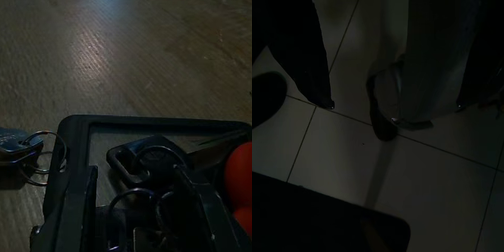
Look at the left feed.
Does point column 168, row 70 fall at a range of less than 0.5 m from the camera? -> Yes
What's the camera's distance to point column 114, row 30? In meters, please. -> 0.271 m
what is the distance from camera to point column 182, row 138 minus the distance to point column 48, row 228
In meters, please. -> 0.096 m
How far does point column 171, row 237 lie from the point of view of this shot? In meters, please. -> 0.114 m
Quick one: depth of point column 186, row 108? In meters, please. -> 0.197 m
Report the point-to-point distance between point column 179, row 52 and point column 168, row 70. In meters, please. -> 0.031 m
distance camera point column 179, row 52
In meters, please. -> 0.252 m
